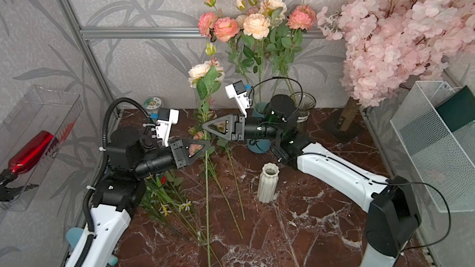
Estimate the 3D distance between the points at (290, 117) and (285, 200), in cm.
46.8
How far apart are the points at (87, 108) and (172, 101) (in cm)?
35.4
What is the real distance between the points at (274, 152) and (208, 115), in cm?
18.8
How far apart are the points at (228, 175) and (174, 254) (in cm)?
32.7
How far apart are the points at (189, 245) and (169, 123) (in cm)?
44.9
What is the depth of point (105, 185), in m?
0.523
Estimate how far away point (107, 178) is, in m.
0.547
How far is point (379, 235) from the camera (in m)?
0.486
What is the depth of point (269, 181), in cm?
83.1
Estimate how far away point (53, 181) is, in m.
0.855
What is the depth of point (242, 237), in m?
0.862
